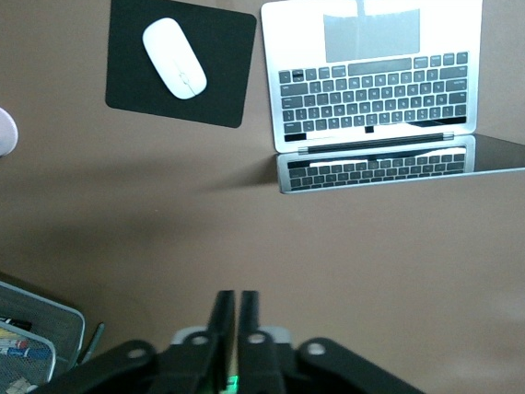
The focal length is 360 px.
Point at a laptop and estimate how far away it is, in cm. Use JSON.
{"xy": [372, 71], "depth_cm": 51.1}
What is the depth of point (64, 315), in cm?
58.2
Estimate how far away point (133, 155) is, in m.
0.55
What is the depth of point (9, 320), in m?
0.58
